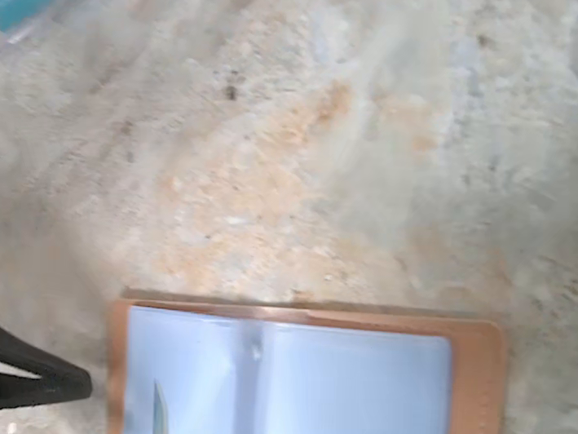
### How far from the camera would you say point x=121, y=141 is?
About 26.4 centimetres

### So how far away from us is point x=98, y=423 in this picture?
About 24.8 centimetres

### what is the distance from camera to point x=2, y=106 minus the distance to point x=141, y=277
About 8.2 centimetres

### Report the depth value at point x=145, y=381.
About 22.4 centimetres

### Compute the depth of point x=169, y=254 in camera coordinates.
About 23.9 centimetres

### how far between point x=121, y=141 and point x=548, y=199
About 17.7 centimetres

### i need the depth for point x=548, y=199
About 17.2 centimetres

